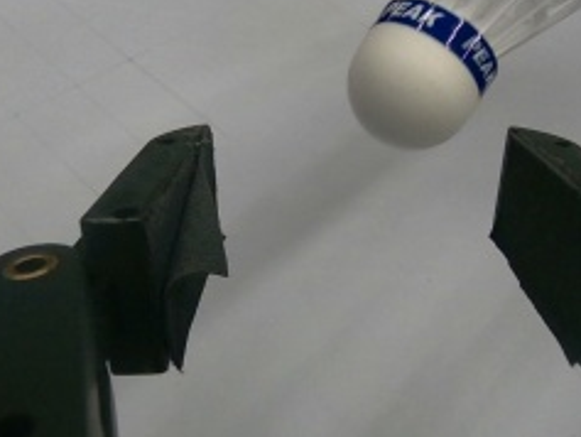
Now find how far pixel [305, 148] is from the cork at pixel [417, 92]. [cm] Answer: Approximately 14.6 cm.
Now find how far pixel [150, 300] is from pixel [189, 121]. [cm] Answer: Approximately 18.2 cm.
Now find how far pixel [87, 101] is from pixel [199, 84]. [cm] Answer: Approximately 5.2 cm.
Now find how far pixel [322, 160] is from pixel [366, 138]. [cm] Answer: Approximately 2.7 cm.
How far does pixel [199, 84] lie from the point of view of this shot? [cm] Answer: Approximately 26.5 cm.
